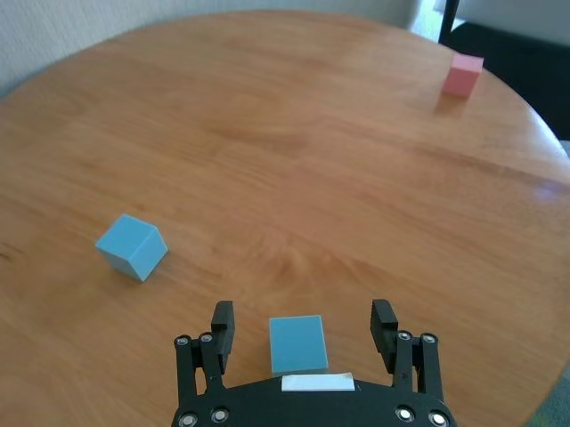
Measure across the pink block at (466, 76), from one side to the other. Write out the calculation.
Real size ≈ 2.9 cm
Edges: (450, 70), (476, 80)
Size in the image = sqrt((476 - 450)^2 + (80 - 70)^2) = 28 px
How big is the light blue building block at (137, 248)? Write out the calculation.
Real size ≈ 4.0 cm
Edges: (109, 227), (156, 263)
Size in the image = sqrt((156 - 109)^2 + (263 - 227)^2) = 59 px
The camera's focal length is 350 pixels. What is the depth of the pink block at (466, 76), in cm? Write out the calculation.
Distance from the camera = focal length * real size / size in the image = 350 * 2.9 / 28 = 36.2 cm
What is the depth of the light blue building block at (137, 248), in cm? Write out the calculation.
Distance from the camera = focal length * real size / size in the image = 350 * 4.0 / 59 = 23.7 cm
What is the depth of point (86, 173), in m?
0.321
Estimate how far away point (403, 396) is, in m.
0.102
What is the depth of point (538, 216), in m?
0.280
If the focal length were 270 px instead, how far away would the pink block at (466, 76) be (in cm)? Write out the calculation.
Distance from the camera = focal length * real size / size in the image = 270 * 2.9 / 28 = 28.0 cm
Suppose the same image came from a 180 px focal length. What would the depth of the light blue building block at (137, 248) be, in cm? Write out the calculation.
Distance from the camera = focal length * real size / size in the image = 180 * 4.0 / 59 = 12.2 cm
